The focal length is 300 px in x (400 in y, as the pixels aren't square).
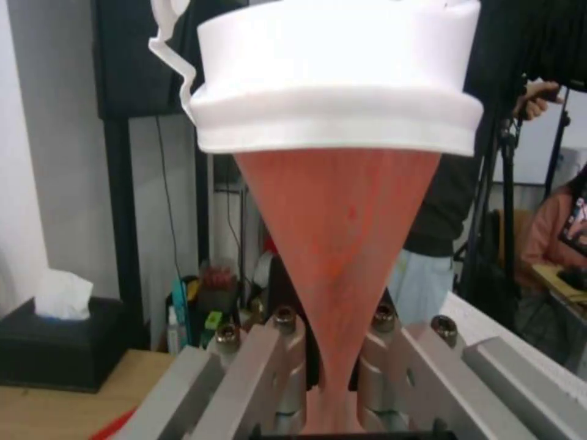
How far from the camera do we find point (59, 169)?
67.2cm

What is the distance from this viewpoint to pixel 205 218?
134.8cm

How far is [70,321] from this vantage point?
59.8 cm

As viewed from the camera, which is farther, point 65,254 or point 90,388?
point 65,254

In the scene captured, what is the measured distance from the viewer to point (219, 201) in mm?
1598

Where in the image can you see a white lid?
(337, 80)

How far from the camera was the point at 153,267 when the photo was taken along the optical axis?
1.079 metres

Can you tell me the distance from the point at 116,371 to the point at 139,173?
0.498m

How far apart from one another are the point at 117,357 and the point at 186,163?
0.714 meters

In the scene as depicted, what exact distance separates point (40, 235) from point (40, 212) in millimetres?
40

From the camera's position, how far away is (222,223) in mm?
1632

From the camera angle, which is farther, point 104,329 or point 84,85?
point 84,85

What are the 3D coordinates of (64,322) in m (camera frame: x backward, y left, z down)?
(-0.593, 0.465, 0.154)

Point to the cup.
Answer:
(339,244)

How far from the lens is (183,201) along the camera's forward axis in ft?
4.061

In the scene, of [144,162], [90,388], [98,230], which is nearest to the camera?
[90,388]

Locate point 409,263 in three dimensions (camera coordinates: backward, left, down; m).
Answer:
(-0.874, -0.336, 0.093)

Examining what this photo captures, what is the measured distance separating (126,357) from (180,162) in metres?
0.666

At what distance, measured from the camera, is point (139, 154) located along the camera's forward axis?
950 mm
